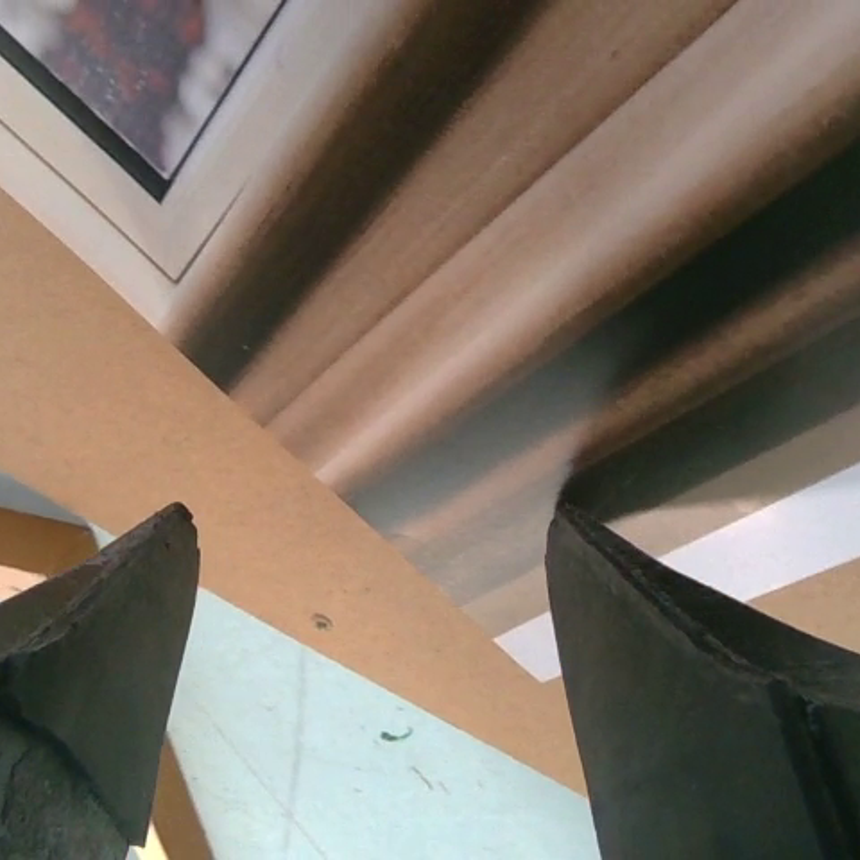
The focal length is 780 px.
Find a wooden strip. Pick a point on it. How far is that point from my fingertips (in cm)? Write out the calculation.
Where the fingertips would meet: at (370, 518), depth ≈ 14.9 cm
Wooden strip: at (798, 70), depth ≈ 9.9 cm
Ahead = object depth - fingertip depth = 9.9 - 14.9 = -5.0 cm
Right of the fingertips ≈ 5.6 cm
Down from the fingertips ≈ -6.4 cm
Total distance = √(ahead² + right² + down²) = √((-5.0)² + 5.6² + (-6.4)²) = 9.9 cm
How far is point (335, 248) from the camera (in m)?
0.14
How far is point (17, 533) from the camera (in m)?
0.22
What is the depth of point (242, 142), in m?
0.13
